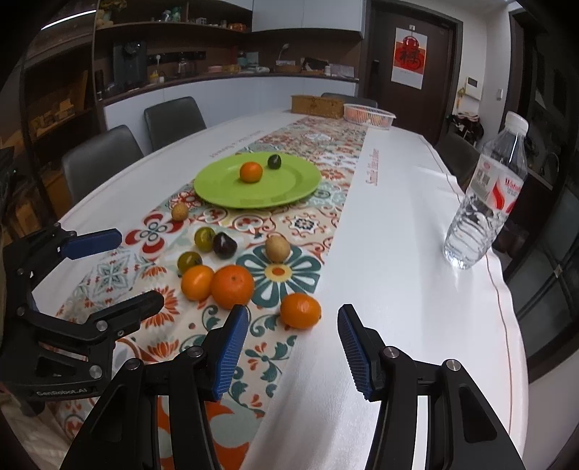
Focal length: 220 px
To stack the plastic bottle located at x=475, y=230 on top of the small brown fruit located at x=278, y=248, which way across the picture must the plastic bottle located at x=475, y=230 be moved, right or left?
left

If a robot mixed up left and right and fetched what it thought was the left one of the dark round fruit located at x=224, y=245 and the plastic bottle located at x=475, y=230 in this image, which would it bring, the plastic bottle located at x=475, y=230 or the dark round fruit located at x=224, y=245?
the plastic bottle

